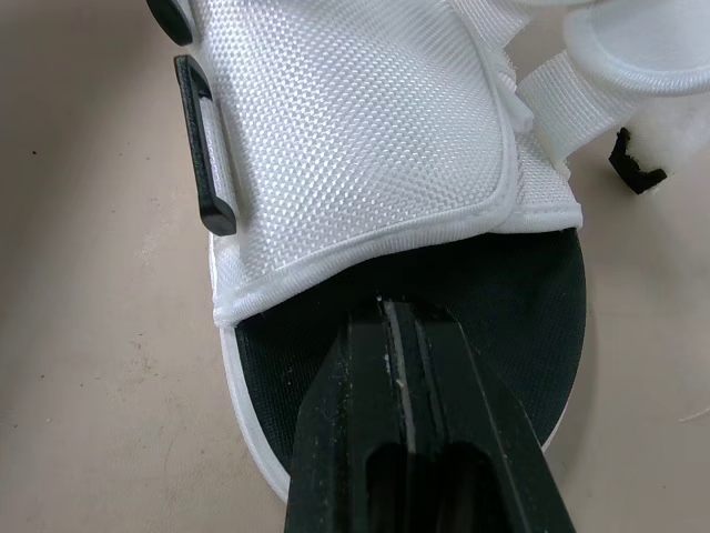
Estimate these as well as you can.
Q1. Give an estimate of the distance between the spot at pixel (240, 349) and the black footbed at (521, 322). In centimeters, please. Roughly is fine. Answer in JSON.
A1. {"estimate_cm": 7}

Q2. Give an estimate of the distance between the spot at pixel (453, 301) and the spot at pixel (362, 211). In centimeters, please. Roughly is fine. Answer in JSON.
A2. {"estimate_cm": 4}

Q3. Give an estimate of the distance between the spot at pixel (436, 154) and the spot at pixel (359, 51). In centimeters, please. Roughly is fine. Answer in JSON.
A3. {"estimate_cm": 3}

